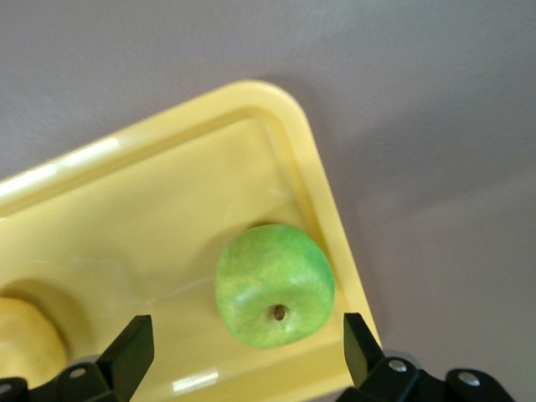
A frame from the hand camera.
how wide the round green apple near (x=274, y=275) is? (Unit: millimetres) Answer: 74 millimetres
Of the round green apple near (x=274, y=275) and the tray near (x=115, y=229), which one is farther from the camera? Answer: The tray
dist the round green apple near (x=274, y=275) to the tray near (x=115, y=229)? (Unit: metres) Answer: 0.133 metres
